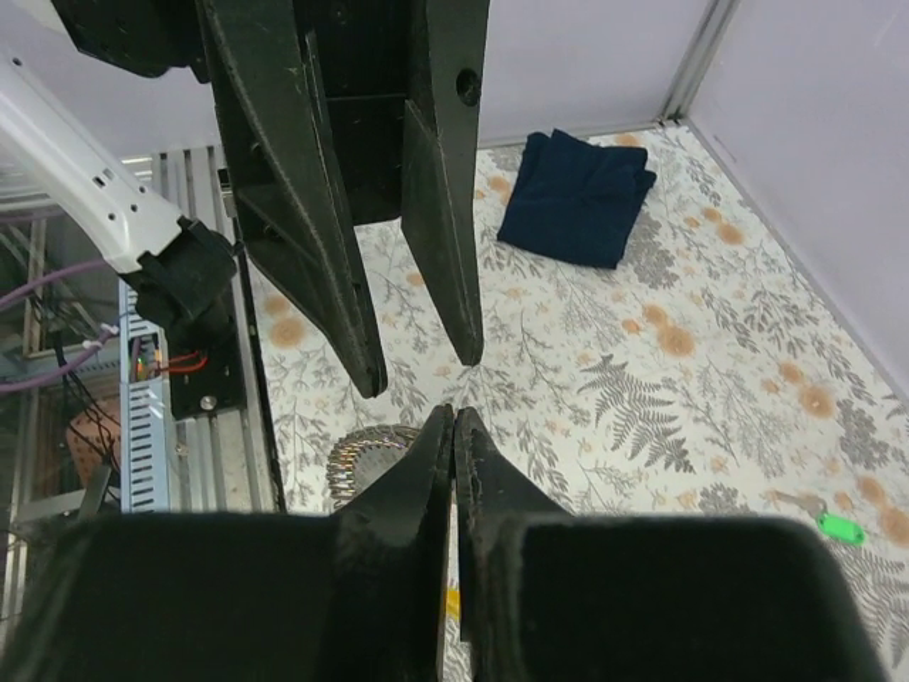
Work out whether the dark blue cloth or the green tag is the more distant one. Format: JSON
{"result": "dark blue cloth"}
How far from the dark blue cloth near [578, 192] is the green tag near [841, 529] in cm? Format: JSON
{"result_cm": 48.5}
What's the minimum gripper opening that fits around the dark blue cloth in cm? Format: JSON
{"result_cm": 16.9}
